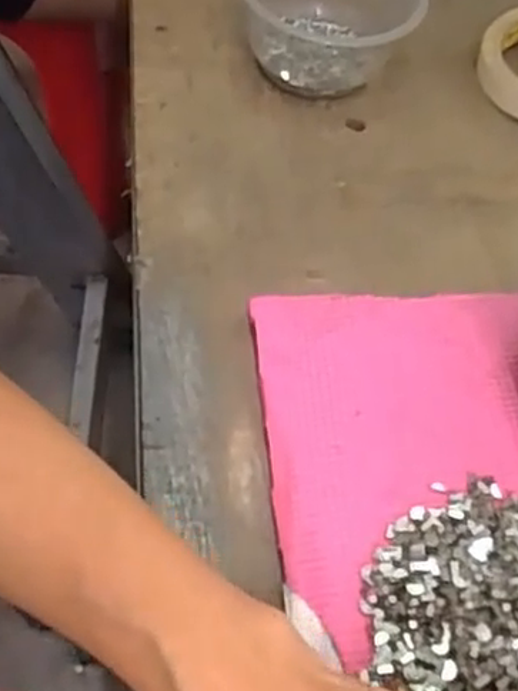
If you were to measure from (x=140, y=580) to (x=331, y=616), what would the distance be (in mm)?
98

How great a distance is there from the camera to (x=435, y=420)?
42.1 centimetres

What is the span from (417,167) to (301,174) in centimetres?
7.3

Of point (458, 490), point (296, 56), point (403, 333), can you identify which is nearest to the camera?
point (458, 490)

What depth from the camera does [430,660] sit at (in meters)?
0.361

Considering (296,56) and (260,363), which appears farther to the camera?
(296,56)

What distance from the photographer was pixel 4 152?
87.8 cm

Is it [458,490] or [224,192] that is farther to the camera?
[224,192]

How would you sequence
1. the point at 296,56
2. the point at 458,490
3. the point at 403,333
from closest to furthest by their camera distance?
the point at 458,490
the point at 403,333
the point at 296,56

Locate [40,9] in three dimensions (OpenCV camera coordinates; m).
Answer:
(-0.231, -0.354, 0.849)

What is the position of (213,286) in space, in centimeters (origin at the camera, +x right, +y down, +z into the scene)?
(-2.5, -3.3, 46.0)

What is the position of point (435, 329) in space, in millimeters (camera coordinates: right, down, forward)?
(90, -10, 449)

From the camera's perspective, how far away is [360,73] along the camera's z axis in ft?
1.750

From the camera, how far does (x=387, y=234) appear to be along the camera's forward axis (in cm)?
48.1

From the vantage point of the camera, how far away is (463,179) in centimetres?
51.2

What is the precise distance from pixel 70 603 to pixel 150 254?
0.666 ft

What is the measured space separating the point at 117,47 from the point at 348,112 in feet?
2.747

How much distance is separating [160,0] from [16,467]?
1.221 feet

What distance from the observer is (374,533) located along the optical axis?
390 mm

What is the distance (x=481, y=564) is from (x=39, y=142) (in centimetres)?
63.2

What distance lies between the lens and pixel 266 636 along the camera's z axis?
30.9 centimetres

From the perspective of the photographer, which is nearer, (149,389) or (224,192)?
(149,389)

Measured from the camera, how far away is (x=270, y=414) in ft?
1.352
